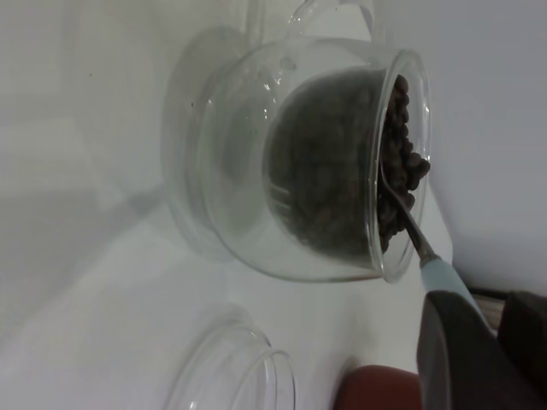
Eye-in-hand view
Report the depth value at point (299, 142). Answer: The estimated depth of point (299, 142) from the camera is 0.188 m.
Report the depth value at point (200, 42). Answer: The estimated depth of point (200, 42) from the camera is 0.206 m.
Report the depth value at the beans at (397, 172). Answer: The estimated depth of the beans at (397, 172) from the camera is 0.203 m.
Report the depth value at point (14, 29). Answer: The estimated depth of point (14, 29) from the camera is 0.134 m.
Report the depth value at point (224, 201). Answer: The estimated depth of point (224, 201) from the camera is 0.229 m.
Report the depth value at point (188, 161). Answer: The estimated depth of point (188, 161) from the camera is 0.204 m.
